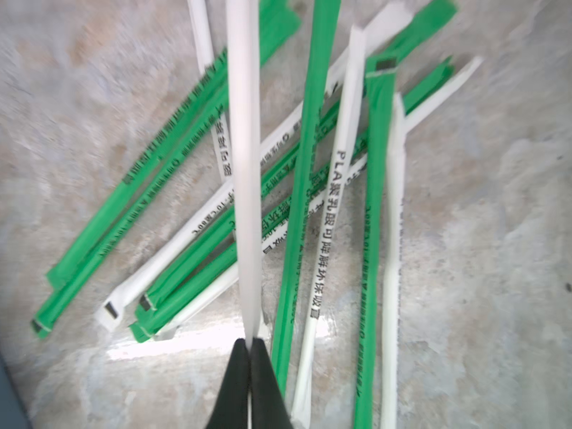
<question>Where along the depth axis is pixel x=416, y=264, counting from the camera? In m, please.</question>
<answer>I'd estimate 0.160 meters.</answer>
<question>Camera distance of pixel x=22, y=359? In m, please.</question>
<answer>Approximately 0.140 meters.</answer>
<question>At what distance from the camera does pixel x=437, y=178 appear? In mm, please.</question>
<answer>It's 157 millimeters away.</answer>
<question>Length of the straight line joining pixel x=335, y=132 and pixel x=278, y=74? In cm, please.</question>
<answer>Looks like 4.6 centimeters.</answer>
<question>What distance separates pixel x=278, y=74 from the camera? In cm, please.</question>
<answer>About 14.2 centimeters from the camera.</answer>
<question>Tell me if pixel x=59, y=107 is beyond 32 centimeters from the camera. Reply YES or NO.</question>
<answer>NO</answer>
